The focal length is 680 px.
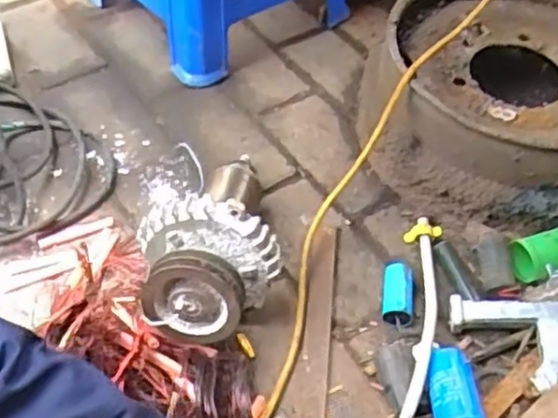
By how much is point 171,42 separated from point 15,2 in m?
0.395

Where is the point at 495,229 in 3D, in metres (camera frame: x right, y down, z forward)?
(0.291, 0.028, 0.919)

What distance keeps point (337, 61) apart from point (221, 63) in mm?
212

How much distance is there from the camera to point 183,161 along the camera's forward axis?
1024 millimetres

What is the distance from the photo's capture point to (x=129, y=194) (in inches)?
38.83

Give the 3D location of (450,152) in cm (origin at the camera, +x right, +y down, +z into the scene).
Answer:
(22.3, -7.3, 88.7)

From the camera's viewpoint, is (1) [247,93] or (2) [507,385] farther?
(1) [247,93]

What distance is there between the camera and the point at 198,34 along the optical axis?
107.0 cm

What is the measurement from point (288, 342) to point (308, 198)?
0.232 metres

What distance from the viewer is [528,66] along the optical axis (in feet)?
3.592

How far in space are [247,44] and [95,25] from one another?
0.289 m

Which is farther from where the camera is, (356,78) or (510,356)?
(356,78)

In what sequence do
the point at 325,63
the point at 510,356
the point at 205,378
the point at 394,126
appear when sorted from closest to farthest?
1. the point at 205,378
2. the point at 510,356
3. the point at 394,126
4. the point at 325,63

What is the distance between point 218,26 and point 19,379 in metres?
0.835

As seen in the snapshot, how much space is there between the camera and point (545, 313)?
0.807 metres

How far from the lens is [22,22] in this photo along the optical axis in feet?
4.159

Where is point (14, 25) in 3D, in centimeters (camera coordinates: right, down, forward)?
(-48.5, -33.7, 125.7)

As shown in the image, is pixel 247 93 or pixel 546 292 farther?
pixel 247 93

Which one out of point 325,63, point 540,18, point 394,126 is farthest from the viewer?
point 325,63

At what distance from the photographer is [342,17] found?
49.24 inches

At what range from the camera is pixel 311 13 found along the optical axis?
127.1cm

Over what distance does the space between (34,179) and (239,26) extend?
488 mm

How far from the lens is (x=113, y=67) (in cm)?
117.2
